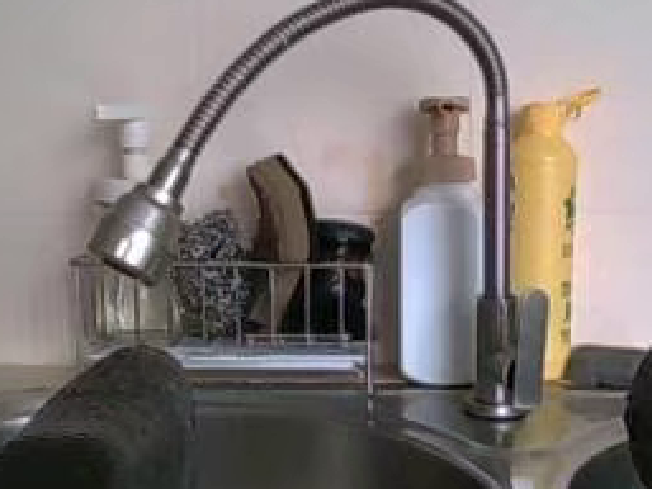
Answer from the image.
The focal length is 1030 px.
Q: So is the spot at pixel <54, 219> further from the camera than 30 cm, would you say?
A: Yes
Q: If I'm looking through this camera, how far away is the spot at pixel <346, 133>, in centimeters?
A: 71.9 cm
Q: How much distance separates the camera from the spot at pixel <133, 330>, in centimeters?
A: 69.7 cm
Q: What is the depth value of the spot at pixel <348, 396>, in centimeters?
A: 65.5 cm
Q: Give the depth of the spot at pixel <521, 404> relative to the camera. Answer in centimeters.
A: 57.9 cm
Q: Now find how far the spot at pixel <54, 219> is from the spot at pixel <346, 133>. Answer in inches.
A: 8.6 in
